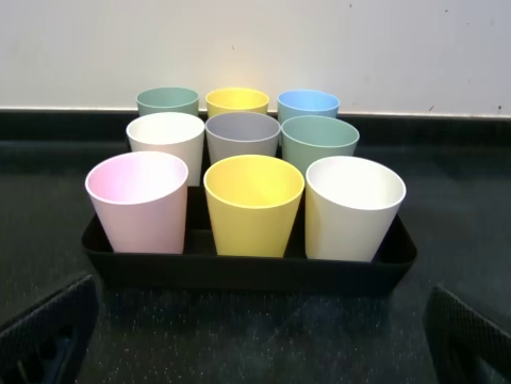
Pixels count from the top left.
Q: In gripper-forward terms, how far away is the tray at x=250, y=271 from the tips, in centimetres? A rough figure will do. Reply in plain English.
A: The approach-axis offset between the TCP and the tray at x=250, y=271 is 14 centimetres.
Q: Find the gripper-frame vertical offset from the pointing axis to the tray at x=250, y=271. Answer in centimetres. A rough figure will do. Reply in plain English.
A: The gripper's vertical error to the tray at x=250, y=271, expressed in its own frame, is 10 centimetres down.
